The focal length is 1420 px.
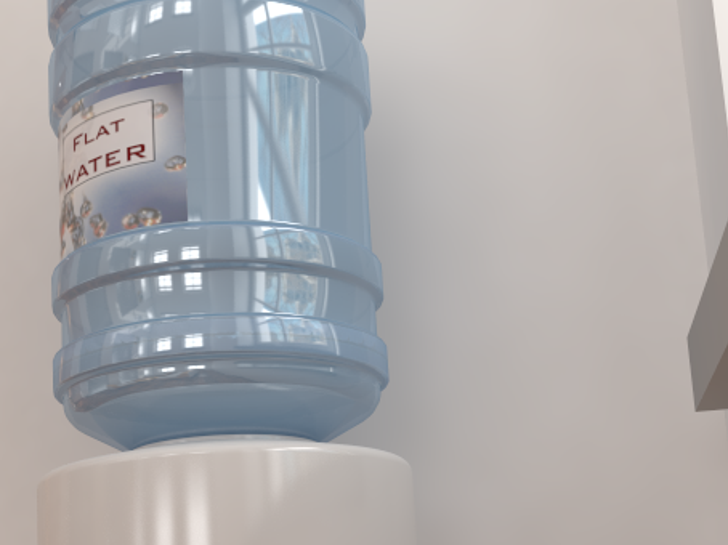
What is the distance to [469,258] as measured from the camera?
1864 mm

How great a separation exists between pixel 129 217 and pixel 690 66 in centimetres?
77

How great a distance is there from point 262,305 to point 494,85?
0.62m

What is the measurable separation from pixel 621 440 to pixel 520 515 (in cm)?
16

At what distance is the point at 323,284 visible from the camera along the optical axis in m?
1.50

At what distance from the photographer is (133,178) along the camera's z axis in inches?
58.8

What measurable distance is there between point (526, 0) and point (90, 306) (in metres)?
0.79

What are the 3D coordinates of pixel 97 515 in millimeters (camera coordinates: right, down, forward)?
(-263, 239, 1385)

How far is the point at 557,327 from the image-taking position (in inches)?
71.8

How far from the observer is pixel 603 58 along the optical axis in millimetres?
1915

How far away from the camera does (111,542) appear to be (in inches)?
53.9

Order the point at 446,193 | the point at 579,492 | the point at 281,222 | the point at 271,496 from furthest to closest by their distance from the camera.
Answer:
the point at 446,193 → the point at 579,492 → the point at 281,222 → the point at 271,496

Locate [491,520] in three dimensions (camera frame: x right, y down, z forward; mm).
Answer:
(160, 310, 1767)

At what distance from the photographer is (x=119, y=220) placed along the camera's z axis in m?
1.49

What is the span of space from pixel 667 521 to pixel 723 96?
1.73ft

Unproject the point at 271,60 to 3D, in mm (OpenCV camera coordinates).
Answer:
(-98, -224, 1529)

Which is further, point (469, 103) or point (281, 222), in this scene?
point (469, 103)

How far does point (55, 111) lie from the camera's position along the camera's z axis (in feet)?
5.31

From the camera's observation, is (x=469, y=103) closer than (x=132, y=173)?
No

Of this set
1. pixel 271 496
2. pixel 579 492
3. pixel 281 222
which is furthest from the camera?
pixel 579 492

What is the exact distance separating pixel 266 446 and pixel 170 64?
1.39ft

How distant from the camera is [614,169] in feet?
6.14

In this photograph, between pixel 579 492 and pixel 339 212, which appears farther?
pixel 579 492
